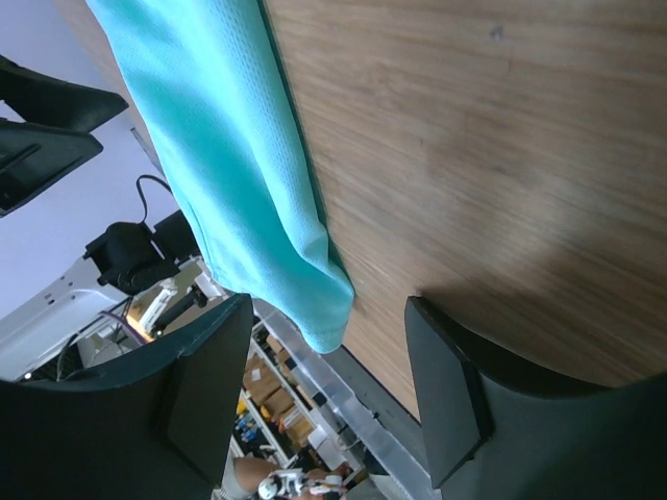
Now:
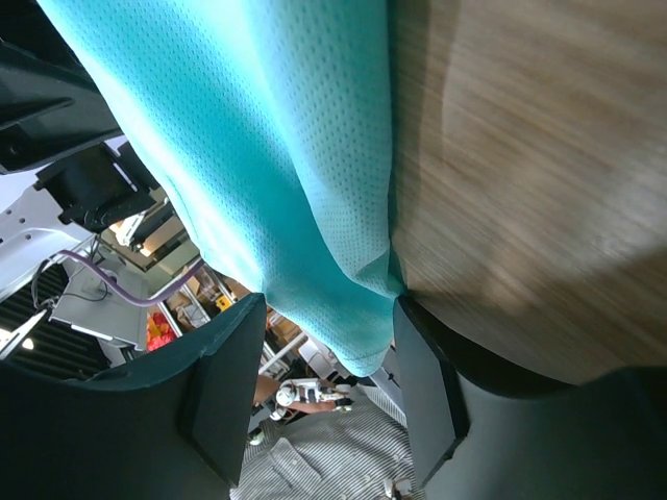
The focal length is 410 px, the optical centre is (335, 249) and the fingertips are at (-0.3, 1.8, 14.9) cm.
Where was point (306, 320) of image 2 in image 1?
[278, 297]
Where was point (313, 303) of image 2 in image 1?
[282, 283]
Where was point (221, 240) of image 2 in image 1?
[225, 253]
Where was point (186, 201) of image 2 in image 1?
[201, 224]
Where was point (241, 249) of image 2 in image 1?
[238, 253]
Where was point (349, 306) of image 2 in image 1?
[309, 290]
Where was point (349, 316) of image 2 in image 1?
[310, 298]
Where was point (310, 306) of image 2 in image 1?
[280, 286]
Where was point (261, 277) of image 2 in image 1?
[250, 273]
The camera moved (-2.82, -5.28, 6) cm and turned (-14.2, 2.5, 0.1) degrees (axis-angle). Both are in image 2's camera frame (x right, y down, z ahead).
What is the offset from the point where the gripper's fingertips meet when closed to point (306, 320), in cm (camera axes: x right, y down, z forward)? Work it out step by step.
Same point in image 1: (278, 297)
Lens distortion: small
Corrected for the turn = (278, 297) rotated by (14.2, -2.5, -0.1) degrees = (259, 195)
Disparity in y = 195 - 320 = -125 px
Pixels from centre = 195 - 249 = -54 px
Depth = (focal length * move down - pixels from centre * move ahead) / disparity = (410 * (-5.28) - (-54) * 6) / (-125) = (-2164.8 - (-324)) / (-125) = -1840.8 / (-125) = 14.7 cm
Right of the camera = (x - centre x) * depth / focal length = (306 - 335) * 14.7 / 410 = -1.0 cm
Down from the camera = (y - centre y) * depth / focal length = (320 - 249) * 14.7 / 410 = 2.5 cm
Offset = (right, down, depth) - fingertips = (-1.0, 2.5, 14.7) - (-0.3, 1.8, 14.9) = (-0.7, 0.7, -0.2) cm
Between the fingers? yes
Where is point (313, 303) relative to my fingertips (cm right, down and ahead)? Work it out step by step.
Same point in image 1: (282, 283)
Lens distortion: small
Corrected for the turn = (282, 283) rotated by (14.2, -2.5, -0.1) degrees = (263, 181)
Disparity in y = 181 - 303 = -122 px
Pixels from centre = 181 - 249 = -68 px
Depth = (focal length * move down - pixels from centre * move ahead) / disparity = (410 * (-5.28) - (-68) * 6) / (-122) = (-2164.8 - (-408)) / (-122) = -1756.8 / (-122) = 14.4 cm
Right of the camera = (x - centre x) * depth / focal length = (313 - 335) * 14.4 / 410 = -0.8 cm
Down from the camera = (y - centre y) * depth / focal length = (303 - 249) * 14.4 / 410 = 1.9 cm
Offset = (right, down, depth) - fingertips = (-0.8, 1.9, 14.4) - (-0.3, 1.8, 14.9) = (-0.5, 0.1, -0.5) cm
Between the fingers? yes
